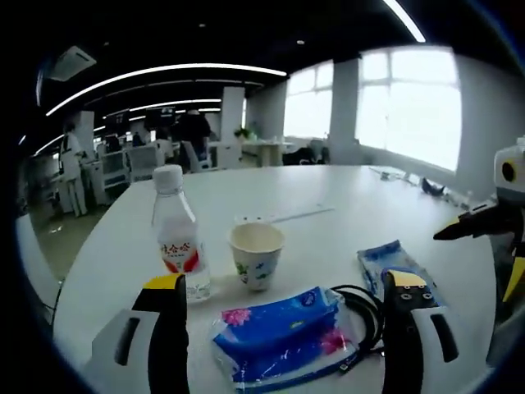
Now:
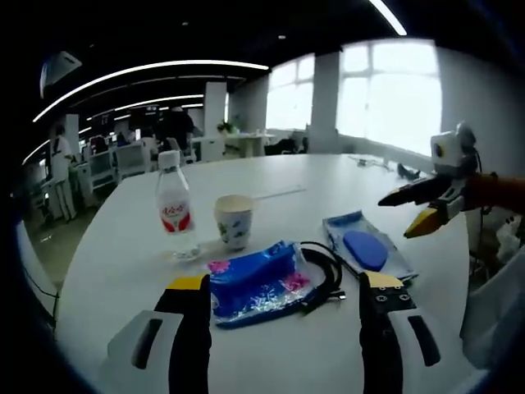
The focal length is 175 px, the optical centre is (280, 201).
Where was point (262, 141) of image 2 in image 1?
[279, 149]
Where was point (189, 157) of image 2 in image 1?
[205, 161]
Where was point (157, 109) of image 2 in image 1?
[174, 112]
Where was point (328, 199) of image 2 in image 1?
[355, 220]
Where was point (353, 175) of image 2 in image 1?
[377, 190]
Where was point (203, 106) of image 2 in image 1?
[220, 110]
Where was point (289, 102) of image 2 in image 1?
[308, 109]
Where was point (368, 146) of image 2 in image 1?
[388, 157]
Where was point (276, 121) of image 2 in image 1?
[294, 129]
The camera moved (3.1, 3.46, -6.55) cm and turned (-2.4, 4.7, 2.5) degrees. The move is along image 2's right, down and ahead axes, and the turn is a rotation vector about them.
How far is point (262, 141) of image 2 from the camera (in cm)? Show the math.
Match in image 1: (279, 149)
Lens distortion: small
With the camera's turn undone = (279, 149) rotated by (2.4, -4.7, -2.5) degrees = (262, 141)
Parallax in x = 262 - 262 = 0 px, too small to triangulate
Depth ≈ 318.2 cm
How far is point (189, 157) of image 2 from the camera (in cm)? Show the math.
Match in image 1: (205, 161)
Lens distortion: too large to triangulate
Depth ≈ 236.0 cm
